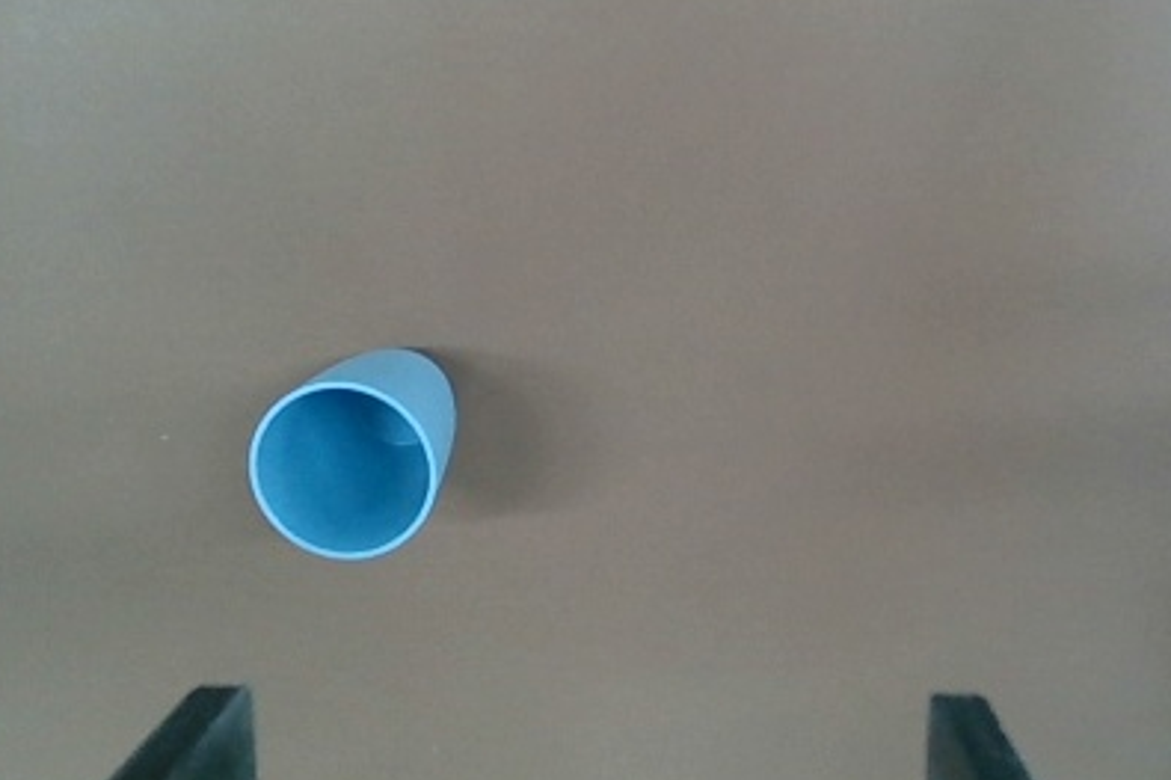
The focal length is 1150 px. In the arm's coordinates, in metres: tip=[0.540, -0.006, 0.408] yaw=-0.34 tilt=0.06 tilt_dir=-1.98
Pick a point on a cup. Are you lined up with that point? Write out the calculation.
Cup: at (351, 455)
Spot straight below the gripper: (650, 277)
Error right in the image: about -0.145 m
Error up in the image: about -0.080 m
Image right, in the arm's axes = (cos(yaw), sin(yaw)) = (cos(-0.34), sin(-0.34)) = (0.943, -0.333)
Image up, in the arm's axes = (-sin(yaw), cos(yaw)) = (0.333, 0.943)
Move = error right * image right + error up * image up = -0.145 * (0.943, -0.333) + (-0.080) * (0.333, 0.943) = (-0.163, -0.027) m
Goal = tip + move = (0.540, -0.006) + (-0.163, -0.027) = (0.377, -0.033) m
Distance to move = sqrt((-0.163)^2 + (-0.027)^2) = 0.165 m
Lined up (within 0.02 m)? 0.165 >= 0.02, so no
